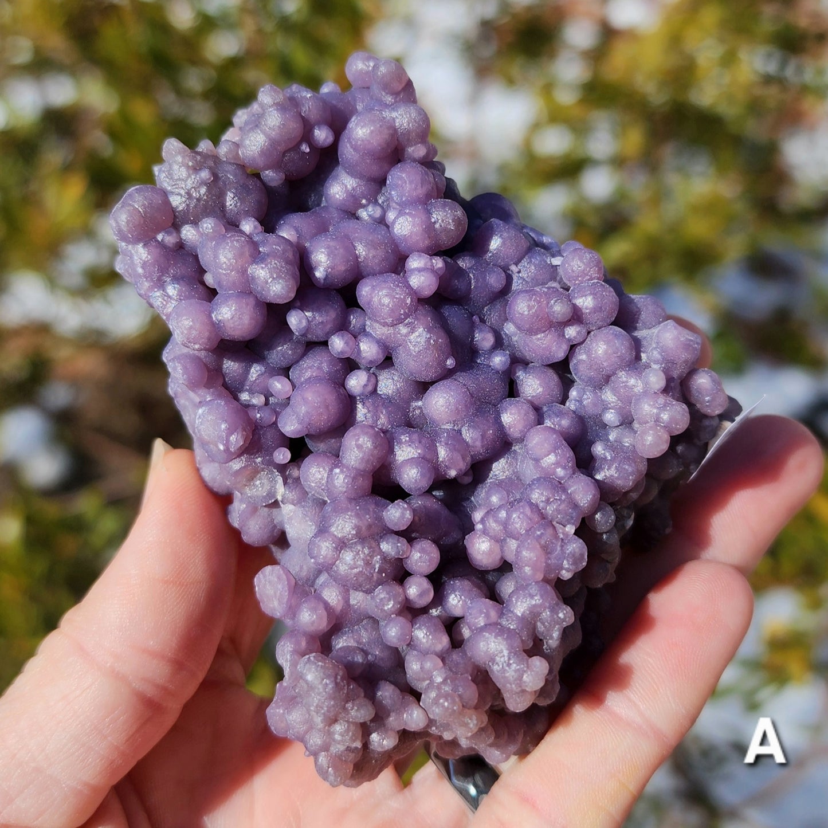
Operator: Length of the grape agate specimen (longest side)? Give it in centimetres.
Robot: approximately 9.7 cm
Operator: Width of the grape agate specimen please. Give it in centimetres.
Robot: approximately 6.7 cm
